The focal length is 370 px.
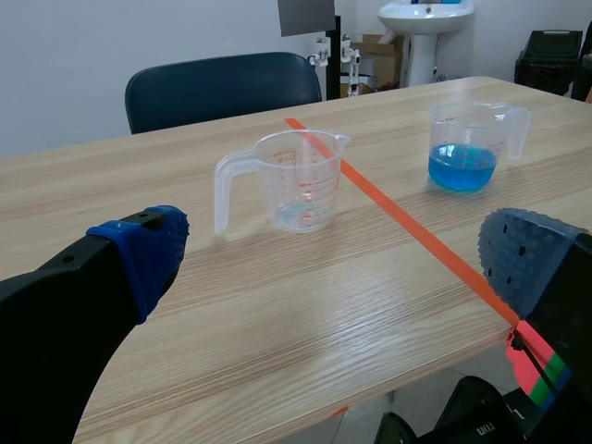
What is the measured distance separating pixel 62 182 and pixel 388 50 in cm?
251.9

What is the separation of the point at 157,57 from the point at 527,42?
6.901 feet

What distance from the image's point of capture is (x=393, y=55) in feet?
8.29

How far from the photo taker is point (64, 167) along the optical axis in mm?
558

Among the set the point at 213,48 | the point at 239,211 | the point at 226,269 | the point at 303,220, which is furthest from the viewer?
the point at 213,48

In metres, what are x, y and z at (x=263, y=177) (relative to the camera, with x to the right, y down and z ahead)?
(-0.036, -0.051, 0.360)

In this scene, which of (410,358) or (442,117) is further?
(442,117)

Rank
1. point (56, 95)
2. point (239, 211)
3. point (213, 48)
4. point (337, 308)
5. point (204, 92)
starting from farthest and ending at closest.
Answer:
point (213, 48) > point (56, 95) > point (204, 92) > point (239, 211) > point (337, 308)

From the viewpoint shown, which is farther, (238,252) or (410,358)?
(238,252)

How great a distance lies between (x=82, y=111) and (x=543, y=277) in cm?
151.2

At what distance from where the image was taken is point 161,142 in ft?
2.04

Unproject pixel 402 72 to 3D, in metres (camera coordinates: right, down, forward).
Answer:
(0.753, -1.137, 2.634)

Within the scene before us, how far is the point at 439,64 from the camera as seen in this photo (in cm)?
258.0

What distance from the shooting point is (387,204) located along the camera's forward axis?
430 millimetres

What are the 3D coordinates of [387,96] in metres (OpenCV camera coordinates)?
(0.188, -0.283, 0.778)

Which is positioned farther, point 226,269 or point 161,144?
point 161,144

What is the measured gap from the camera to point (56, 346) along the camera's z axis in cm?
6.6

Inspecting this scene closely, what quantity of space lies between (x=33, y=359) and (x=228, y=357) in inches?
8.68

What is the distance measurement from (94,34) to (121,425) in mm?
1378

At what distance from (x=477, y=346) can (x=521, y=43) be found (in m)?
2.74

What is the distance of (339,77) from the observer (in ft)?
6.90

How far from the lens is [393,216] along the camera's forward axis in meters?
0.41

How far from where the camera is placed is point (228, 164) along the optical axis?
36.6 cm
